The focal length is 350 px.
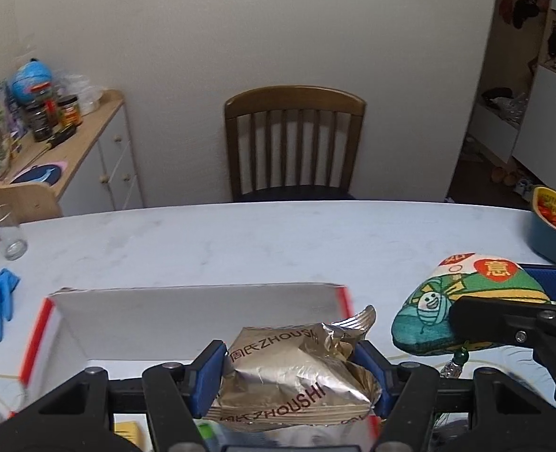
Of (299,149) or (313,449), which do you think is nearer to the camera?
(313,449)

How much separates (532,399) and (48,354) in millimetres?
339

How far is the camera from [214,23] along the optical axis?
94.2 centimetres

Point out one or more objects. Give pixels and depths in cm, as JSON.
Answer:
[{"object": "gold foil packet", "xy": [295, 374], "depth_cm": 12.6}, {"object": "open red-edged box", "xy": [200, 312], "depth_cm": 31.3}, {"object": "white marble table", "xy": [295, 241], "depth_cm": 51.6}]

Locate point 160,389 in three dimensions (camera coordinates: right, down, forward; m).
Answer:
(-0.031, 0.042, 0.082)

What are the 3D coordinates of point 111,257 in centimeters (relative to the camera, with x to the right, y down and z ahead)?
(-24.6, 4.1, 48.0)

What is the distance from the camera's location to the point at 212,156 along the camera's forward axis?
121.8 centimetres

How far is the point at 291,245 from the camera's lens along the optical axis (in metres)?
0.508

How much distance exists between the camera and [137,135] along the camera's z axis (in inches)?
44.06

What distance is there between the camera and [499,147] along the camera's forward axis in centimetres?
243.2

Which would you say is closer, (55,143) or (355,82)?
(55,143)

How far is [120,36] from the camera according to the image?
904 mm

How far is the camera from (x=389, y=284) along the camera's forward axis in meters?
0.453

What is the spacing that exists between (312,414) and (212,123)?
113.4 centimetres

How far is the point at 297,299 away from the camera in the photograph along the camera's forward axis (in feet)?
1.016

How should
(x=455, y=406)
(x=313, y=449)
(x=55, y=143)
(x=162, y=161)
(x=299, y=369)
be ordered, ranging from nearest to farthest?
1. (x=313, y=449)
2. (x=455, y=406)
3. (x=299, y=369)
4. (x=55, y=143)
5. (x=162, y=161)

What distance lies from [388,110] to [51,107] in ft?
3.597

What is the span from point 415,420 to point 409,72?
1.279 m
